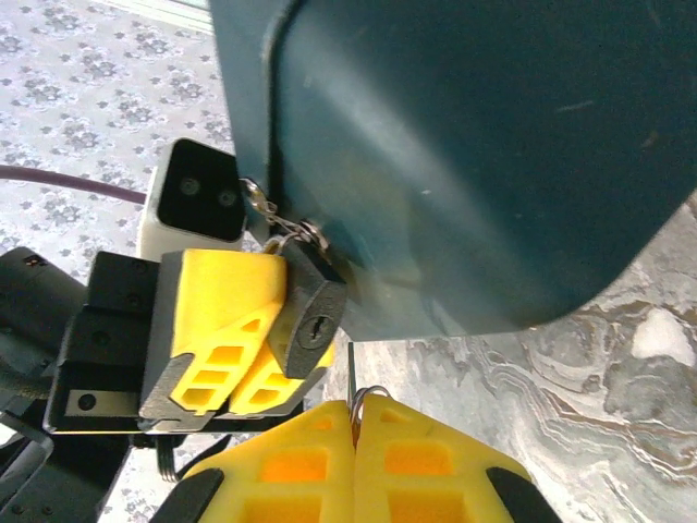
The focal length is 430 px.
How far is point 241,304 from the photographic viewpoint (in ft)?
0.397

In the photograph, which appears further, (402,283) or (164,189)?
(164,189)

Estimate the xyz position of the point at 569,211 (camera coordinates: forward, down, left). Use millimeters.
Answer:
(60, -7, -31)

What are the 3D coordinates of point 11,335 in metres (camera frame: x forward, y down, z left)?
(0.198, 0.034, 0.159)

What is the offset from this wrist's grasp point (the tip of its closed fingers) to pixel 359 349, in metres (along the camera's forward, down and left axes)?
(0.393, 0.064, -0.010)

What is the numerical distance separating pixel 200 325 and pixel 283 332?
0.024m

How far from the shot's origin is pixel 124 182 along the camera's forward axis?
64.3 centimetres

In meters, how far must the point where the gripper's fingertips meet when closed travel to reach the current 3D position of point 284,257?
0.054

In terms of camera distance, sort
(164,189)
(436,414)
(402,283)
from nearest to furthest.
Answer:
(402,283), (164,189), (436,414)

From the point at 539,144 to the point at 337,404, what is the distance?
62mm

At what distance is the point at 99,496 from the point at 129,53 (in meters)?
0.665

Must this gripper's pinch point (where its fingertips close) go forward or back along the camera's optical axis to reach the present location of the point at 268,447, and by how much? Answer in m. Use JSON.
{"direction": "back", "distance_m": 0.022}

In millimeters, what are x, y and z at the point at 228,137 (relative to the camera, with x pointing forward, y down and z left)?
(686, -201, 197)

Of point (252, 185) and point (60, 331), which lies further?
point (60, 331)

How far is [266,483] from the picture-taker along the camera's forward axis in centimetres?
6.1

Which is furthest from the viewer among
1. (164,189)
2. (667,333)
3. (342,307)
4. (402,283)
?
(164,189)

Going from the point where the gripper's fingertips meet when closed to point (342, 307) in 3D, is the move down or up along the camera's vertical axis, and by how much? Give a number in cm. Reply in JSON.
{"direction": "up", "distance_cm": 2.3}

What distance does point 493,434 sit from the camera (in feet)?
0.713

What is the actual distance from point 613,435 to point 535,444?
0.043 meters

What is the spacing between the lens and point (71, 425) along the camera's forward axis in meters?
0.152

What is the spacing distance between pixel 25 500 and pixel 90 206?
1.680 feet

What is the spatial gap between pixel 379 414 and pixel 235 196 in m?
0.151

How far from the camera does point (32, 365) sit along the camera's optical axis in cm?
20.3

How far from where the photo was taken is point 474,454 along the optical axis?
6.7 cm

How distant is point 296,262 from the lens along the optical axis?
12.1 centimetres

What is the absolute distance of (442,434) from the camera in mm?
74
